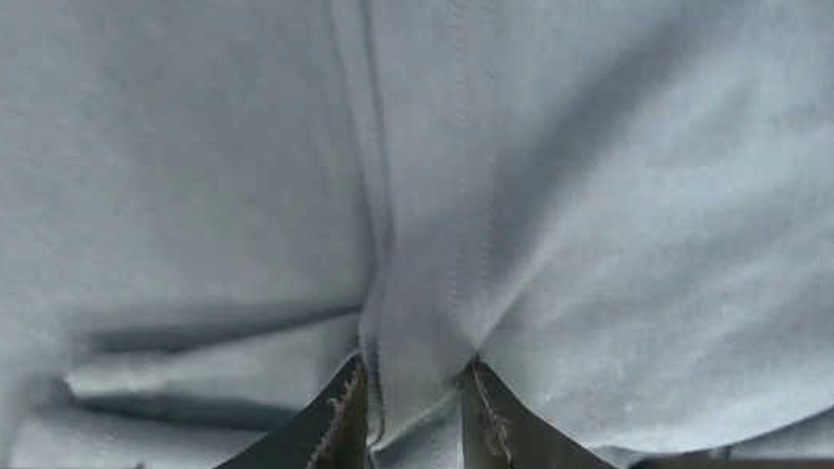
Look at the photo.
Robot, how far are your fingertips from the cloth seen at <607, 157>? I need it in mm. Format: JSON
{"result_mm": 65}

